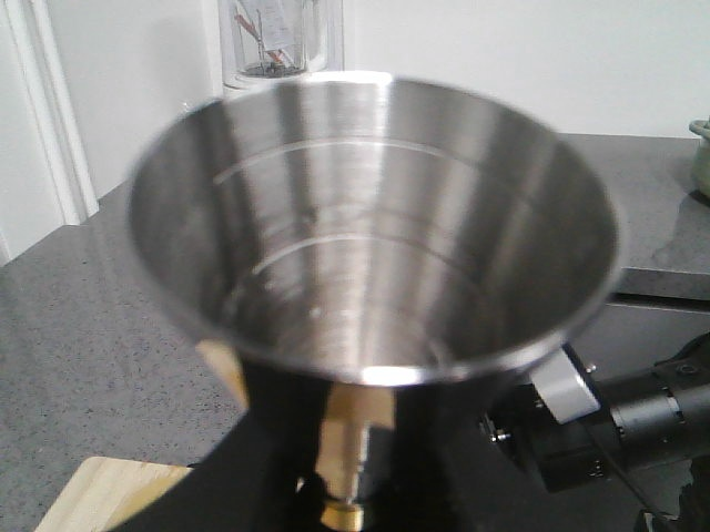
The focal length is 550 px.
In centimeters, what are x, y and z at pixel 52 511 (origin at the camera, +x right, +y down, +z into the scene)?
(-21.5, 19.0, 39.1)

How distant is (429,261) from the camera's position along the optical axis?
0.124m

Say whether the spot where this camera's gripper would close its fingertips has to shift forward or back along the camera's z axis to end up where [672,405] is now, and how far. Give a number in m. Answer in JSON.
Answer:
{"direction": "forward", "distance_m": 0.212}

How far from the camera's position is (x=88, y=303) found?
64.9 cm

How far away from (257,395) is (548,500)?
1.46 inches

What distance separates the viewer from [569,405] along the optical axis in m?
0.306

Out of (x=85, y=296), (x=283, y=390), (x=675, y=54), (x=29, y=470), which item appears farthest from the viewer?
(x=675, y=54)

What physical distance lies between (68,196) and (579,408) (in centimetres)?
76.2

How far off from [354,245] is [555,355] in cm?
20.2

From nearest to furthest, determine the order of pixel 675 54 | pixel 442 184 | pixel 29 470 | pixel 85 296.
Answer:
pixel 442 184 → pixel 29 470 → pixel 85 296 → pixel 675 54

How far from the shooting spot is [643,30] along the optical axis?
3.519 ft

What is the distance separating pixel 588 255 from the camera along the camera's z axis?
85mm

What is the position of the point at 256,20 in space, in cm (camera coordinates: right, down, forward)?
(-16.2, -36.7, 90.3)

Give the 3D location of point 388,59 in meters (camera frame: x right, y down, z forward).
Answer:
(0.071, -0.393, 1.167)

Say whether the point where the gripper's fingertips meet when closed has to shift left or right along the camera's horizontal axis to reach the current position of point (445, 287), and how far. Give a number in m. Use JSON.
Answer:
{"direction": "right", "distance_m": 0.021}

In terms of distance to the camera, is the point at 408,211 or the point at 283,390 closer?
the point at 283,390

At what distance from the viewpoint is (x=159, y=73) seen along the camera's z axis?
40.26 inches

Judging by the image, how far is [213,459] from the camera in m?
0.070

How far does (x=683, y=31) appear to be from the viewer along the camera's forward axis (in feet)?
3.489

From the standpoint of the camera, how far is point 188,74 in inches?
44.03

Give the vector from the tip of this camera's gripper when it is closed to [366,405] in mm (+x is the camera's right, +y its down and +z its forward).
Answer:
(2, -15, -55)

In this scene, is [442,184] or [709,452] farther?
[709,452]

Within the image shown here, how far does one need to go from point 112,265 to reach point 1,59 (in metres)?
0.288

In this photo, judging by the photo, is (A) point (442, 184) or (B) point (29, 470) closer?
(A) point (442, 184)

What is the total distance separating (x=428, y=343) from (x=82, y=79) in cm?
86.7

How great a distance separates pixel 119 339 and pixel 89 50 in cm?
49.3

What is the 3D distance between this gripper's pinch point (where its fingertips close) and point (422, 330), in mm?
25
